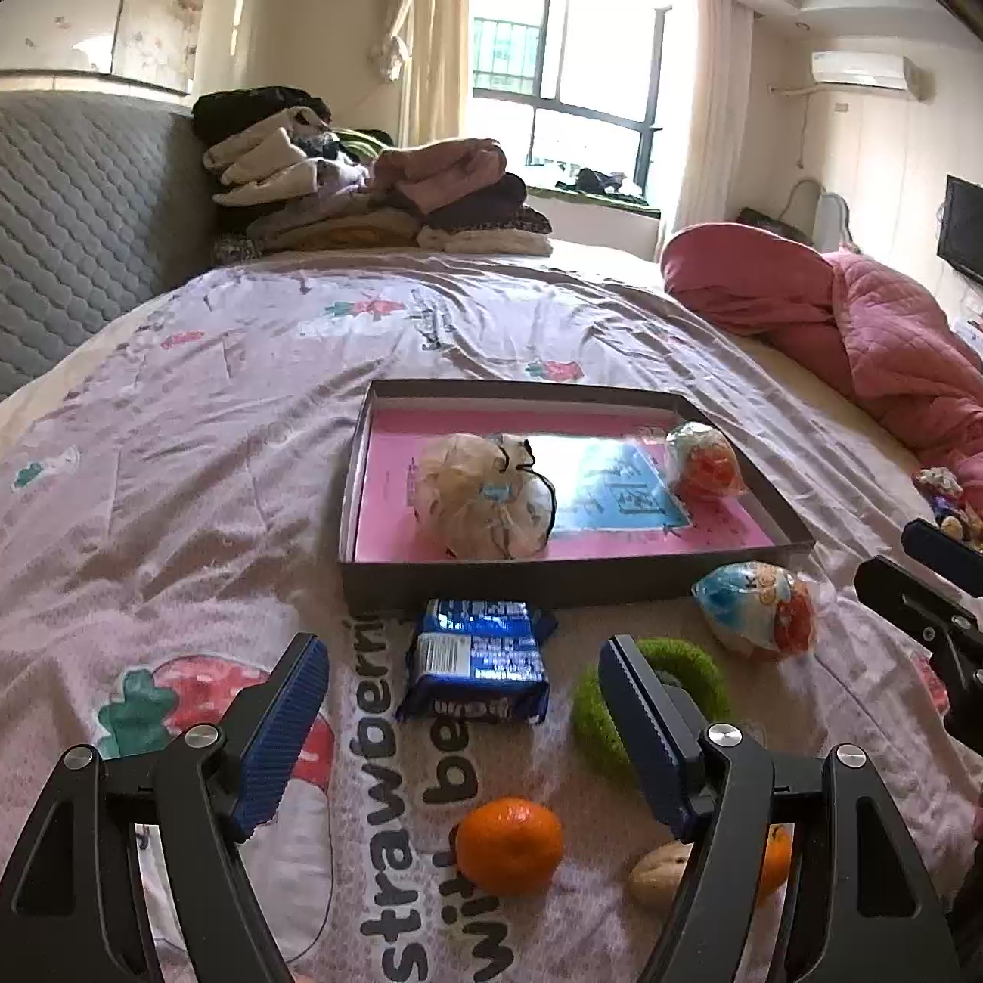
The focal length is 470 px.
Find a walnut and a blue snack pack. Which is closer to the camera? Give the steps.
Walnut: pixel (658, 870), depth ≈ 12.8 cm
Blue snack pack: pixel (480, 670), depth ≈ 18.7 cm
Compare the depths: 12.8 < 18.7
Answer: walnut
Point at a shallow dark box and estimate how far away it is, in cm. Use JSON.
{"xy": [552, 579], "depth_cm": 23.1}
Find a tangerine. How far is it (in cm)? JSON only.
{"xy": [510, 848], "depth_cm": 13.2}
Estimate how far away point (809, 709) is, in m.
0.19
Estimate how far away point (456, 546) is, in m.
0.25
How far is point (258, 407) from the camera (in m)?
0.39
